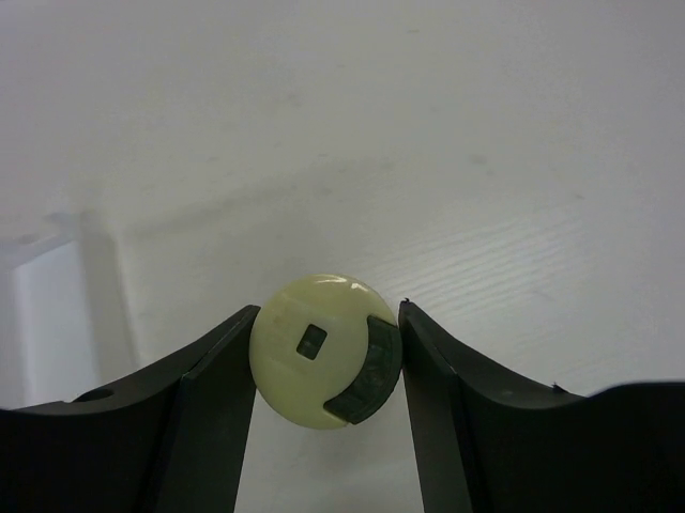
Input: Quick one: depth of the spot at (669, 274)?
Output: Roughly 242 mm.
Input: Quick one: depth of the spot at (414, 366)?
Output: Roughly 117 mm.
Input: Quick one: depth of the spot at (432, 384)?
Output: Roughly 93 mm.
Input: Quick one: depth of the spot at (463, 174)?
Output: Roughly 281 mm.
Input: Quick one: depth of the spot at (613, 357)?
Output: Roughly 234 mm.
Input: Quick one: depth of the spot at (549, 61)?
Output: Roughly 295 mm.
